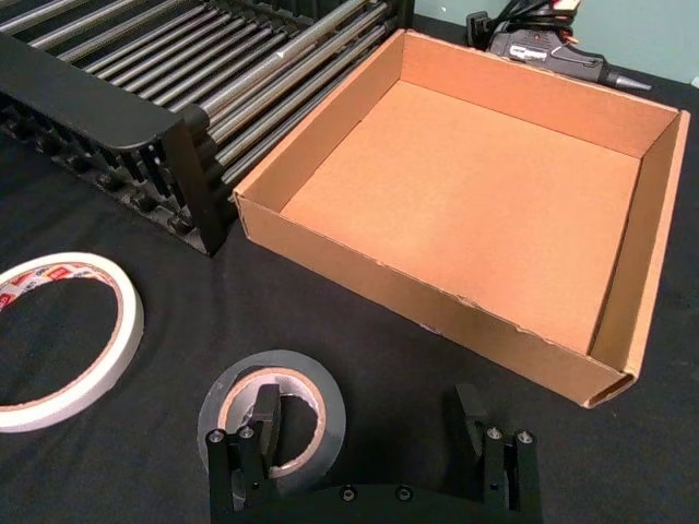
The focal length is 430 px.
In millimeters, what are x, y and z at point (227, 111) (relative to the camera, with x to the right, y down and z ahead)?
(-64, -81, 220)

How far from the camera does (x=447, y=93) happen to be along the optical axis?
1.113 feet

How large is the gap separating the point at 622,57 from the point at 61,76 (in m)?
0.408

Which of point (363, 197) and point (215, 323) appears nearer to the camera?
point (215, 323)

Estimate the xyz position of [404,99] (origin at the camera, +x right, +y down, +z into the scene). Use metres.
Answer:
(0.041, -0.133, 0.337)

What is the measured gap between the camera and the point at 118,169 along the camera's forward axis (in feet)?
0.850

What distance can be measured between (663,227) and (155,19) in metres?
0.413

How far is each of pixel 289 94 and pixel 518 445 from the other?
229mm

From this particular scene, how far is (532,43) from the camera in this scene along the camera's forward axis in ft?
1.090

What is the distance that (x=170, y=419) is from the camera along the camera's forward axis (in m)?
0.194

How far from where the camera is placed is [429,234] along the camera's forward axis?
258mm

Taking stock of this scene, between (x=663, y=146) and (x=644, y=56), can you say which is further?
(x=644, y=56)

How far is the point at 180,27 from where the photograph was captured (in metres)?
0.376

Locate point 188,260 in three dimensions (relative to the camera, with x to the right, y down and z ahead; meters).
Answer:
(-0.094, -0.005, 0.246)

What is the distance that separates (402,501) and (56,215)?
267 mm

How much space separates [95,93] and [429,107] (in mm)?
229

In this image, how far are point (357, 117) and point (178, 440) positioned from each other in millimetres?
238

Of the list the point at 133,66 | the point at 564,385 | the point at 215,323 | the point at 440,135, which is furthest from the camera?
the point at 133,66

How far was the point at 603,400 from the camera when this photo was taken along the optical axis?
18.7cm

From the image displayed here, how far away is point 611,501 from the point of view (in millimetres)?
176

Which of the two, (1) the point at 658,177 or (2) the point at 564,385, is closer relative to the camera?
(2) the point at 564,385

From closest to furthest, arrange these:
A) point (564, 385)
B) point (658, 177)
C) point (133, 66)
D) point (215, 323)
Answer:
point (564, 385)
point (215, 323)
point (658, 177)
point (133, 66)

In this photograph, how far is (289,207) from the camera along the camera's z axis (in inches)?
10.59
